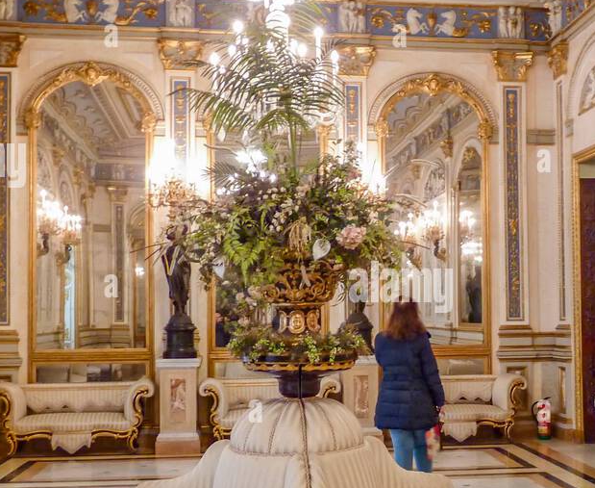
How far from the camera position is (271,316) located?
14.1 feet

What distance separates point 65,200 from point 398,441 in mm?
6245

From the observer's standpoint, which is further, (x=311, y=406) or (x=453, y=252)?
(x=453, y=252)

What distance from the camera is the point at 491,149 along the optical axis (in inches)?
416

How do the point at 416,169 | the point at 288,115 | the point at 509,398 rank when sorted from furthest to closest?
1. the point at 416,169
2. the point at 509,398
3. the point at 288,115

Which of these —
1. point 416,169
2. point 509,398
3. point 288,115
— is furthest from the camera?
point 416,169

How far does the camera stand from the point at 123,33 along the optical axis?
1060 centimetres

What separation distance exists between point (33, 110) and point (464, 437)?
20.1ft

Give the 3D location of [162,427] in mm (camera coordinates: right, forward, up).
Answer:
(-1454, 9493, -2003)

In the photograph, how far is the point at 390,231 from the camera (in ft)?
13.9

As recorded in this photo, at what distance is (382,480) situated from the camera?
170 inches

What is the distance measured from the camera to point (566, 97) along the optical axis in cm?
1020

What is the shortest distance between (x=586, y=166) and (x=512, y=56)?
1738mm

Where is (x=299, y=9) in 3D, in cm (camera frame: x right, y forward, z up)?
(3, 537, 139)

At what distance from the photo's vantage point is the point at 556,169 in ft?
34.1

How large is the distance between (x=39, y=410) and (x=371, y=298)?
398 centimetres

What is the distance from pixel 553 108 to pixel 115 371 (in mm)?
6113

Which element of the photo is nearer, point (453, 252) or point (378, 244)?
point (378, 244)

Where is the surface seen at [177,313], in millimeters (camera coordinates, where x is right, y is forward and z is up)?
(-1327, 9872, -787)

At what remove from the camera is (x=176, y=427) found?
9.51 meters

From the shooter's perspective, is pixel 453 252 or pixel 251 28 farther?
pixel 453 252

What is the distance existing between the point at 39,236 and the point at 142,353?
5.80 ft

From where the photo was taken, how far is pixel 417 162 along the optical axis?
39.7ft
